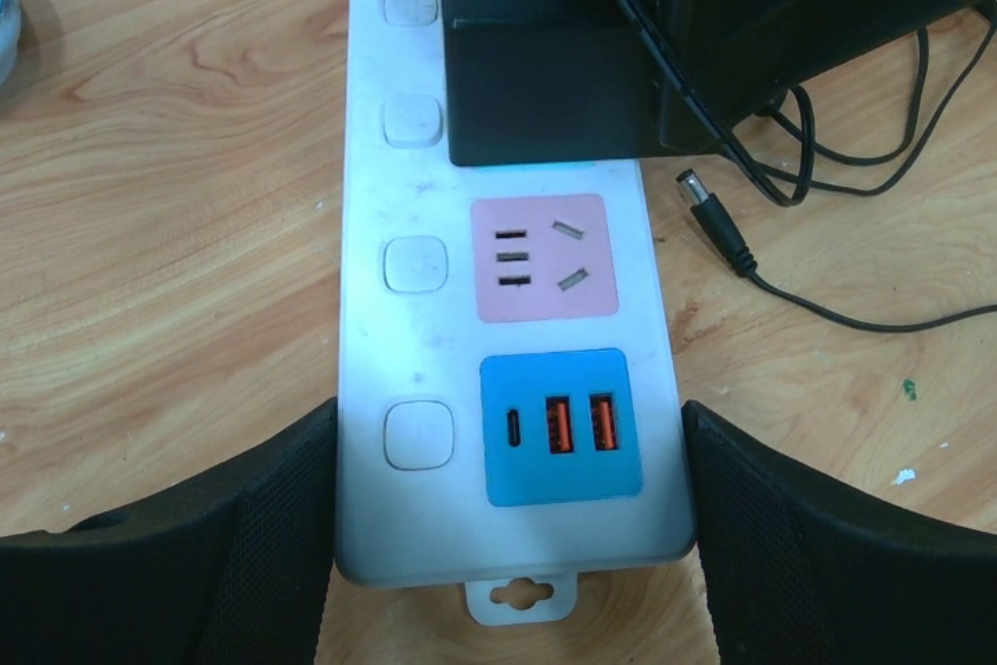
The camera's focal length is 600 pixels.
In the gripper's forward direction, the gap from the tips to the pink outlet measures 0.032 meters.
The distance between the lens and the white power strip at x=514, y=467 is 0.128 meters.
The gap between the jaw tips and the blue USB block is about 0.019 meters.
